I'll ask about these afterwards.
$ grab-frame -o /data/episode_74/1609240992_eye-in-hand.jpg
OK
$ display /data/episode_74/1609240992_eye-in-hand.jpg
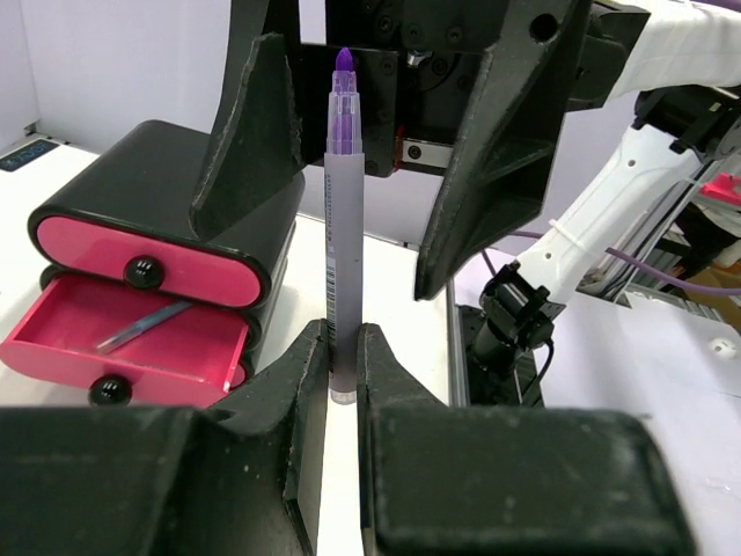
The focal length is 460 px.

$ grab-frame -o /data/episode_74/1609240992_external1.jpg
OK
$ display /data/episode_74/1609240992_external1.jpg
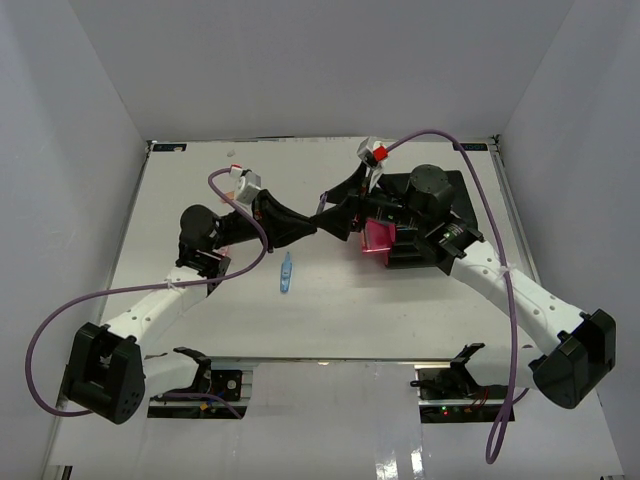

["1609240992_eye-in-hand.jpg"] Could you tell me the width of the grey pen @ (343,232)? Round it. 1 centimetre
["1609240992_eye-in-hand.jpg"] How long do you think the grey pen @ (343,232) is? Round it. 11 centimetres
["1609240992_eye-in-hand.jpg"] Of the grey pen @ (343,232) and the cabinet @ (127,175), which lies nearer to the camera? the grey pen
